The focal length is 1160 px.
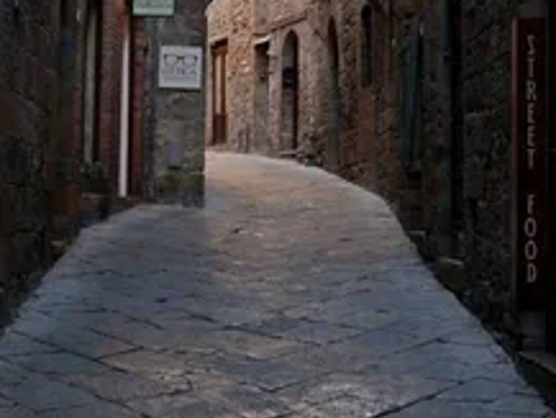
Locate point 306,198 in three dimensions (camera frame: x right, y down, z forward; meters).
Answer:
(0.34, -0.12, 13.77)

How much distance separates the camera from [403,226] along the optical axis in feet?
35.2

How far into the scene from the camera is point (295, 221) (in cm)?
1167

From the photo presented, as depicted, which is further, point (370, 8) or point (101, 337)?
point (370, 8)

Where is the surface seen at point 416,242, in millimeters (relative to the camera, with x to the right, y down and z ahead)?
(1143, 275, 9574)

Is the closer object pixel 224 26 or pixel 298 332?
pixel 298 332

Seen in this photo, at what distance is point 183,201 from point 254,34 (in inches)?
410

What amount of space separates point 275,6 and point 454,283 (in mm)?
15743

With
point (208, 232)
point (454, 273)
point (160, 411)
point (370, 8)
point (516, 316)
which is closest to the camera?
point (160, 411)

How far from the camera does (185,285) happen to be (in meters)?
7.89

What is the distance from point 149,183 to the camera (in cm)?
1407

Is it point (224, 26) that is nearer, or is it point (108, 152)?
point (108, 152)

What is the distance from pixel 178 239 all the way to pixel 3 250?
12.5 feet

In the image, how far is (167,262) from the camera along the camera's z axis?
343 inches

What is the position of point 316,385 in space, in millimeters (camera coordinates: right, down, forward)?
(186, 853, 5600)

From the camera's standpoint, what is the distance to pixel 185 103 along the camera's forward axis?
14.7 metres

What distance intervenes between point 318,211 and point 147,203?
7.85 feet

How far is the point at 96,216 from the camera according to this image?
10499mm

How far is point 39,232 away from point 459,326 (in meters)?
2.74

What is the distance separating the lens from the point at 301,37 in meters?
21.2

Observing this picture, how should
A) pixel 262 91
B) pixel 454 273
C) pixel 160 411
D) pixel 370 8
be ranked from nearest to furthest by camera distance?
pixel 160 411
pixel 454 273
pixel 370 8
pixel 262 91

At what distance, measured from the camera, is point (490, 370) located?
19.3 feet

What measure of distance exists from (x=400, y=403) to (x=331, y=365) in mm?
717
